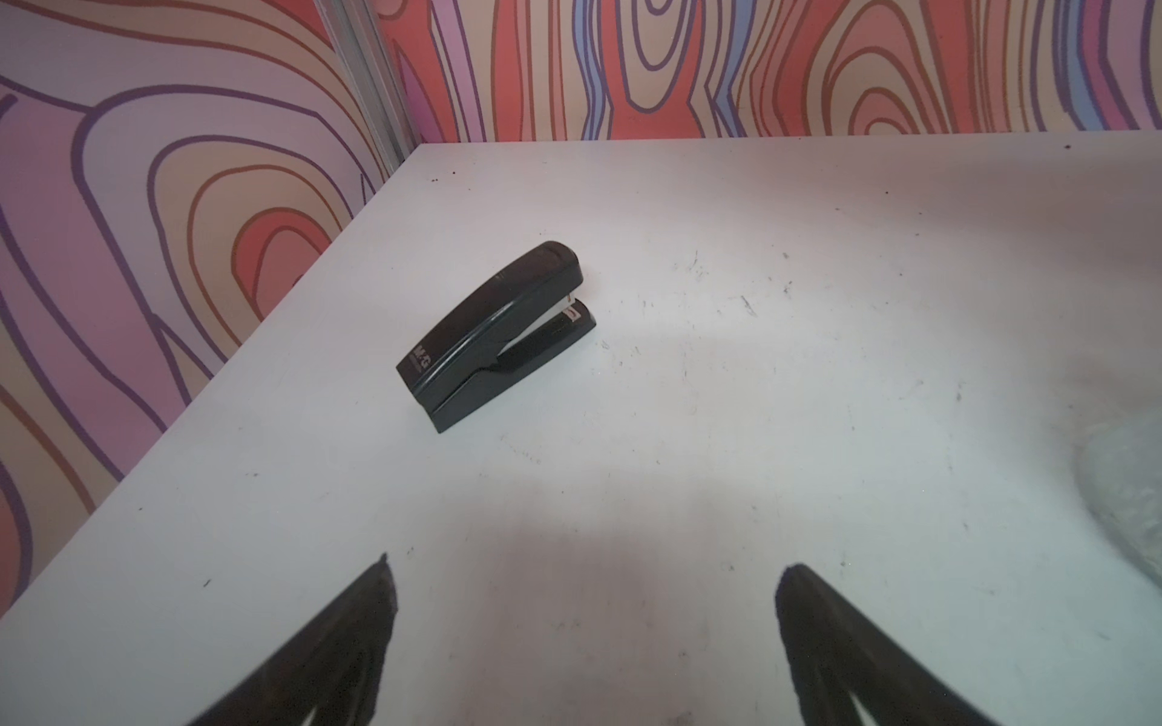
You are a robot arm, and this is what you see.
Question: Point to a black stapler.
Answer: (497, 333)

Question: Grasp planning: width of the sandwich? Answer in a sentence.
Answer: There isn't a sandwich in this view.

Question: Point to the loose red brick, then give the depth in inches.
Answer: I can't spot any loose red brick.

